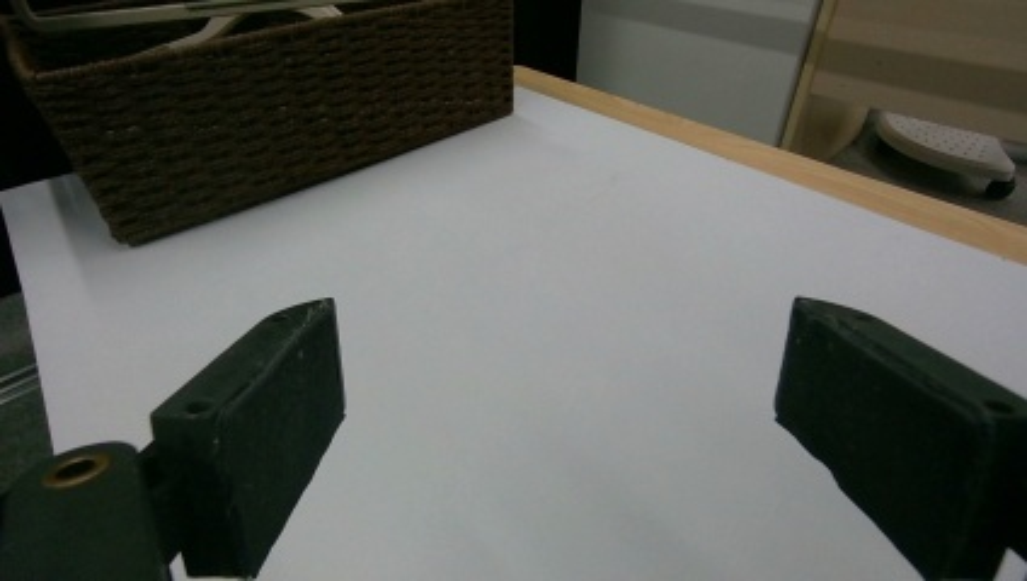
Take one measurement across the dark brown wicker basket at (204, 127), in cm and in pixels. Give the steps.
Actual size ≈ 36.2 cm
Edge pixels: (54, 132), (509, 110)
Size in pixels = sqrt((509 - 54)^2 + (132 - 110)^2) = 456 px
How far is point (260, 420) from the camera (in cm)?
6.9
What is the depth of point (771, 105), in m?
1.394
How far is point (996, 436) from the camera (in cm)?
6.0
